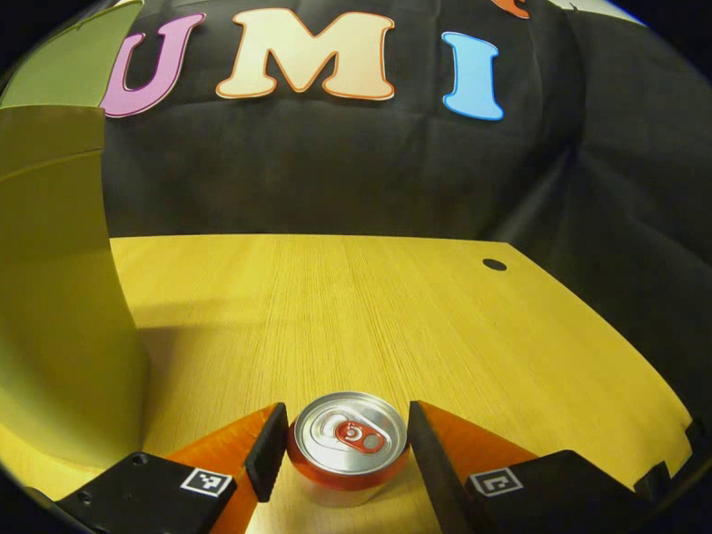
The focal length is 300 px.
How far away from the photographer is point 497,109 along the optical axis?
0.528 metres

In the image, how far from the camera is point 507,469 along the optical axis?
0.061 m

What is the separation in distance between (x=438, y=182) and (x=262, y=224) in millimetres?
406

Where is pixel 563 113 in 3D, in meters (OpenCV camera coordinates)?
(0.552, -0.477, 0.520)

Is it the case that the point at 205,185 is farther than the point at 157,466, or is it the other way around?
the point at 205,185

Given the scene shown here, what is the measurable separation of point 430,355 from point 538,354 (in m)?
0.162

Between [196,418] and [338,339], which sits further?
[338,339]

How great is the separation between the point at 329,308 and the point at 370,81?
50.1cm

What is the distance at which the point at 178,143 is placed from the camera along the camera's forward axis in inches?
18.09

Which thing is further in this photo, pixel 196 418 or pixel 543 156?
pixel 543 156

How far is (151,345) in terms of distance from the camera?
0.263 meters

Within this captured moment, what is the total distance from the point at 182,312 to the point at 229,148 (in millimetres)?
376

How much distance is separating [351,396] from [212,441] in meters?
0.071

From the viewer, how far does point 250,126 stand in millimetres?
479

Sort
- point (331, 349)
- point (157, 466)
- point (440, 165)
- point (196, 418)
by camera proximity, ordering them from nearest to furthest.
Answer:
point (157, 466) → point (196, 418) → point (331, 349) → point (440, 165)

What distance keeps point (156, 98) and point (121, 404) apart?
612 mm

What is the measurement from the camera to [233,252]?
50.3 cm

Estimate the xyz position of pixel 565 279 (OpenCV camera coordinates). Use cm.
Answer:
(58.4, 2.9, 65.7)

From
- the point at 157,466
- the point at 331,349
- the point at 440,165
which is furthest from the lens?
the point at 440,165

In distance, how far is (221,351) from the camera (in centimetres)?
27.6

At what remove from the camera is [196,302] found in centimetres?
35.1

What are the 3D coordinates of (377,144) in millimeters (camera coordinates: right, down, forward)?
(44, -287, 551)

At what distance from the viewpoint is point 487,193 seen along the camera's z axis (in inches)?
25.44
